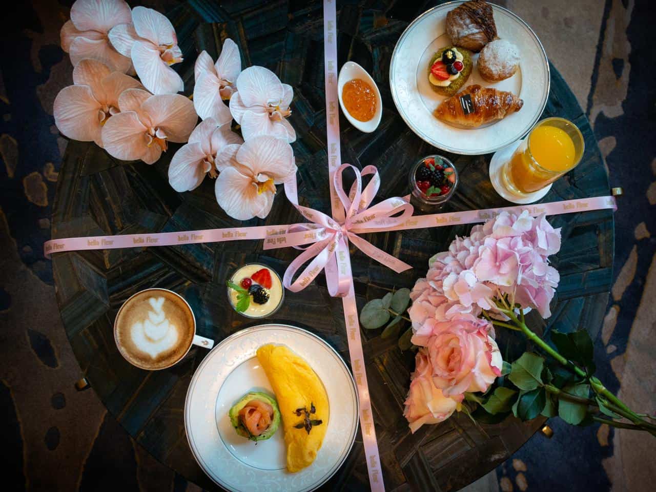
What's the 3D distance the croissant @ (477, 106) to the glass of orange juice @ (544, 156)? No need to be exact.
=> 104 millimeters
What depth would a depth sensor at the camera report for the ribbon bow? No need to be exact.
=> 824 millimeters
what depth is the croissant @ (477, 106) at
No need to be exact.
=> 813 millimeters
How far back from the lens is the spot at (296, 333)? No need to be exact.
=> 797 millimeters
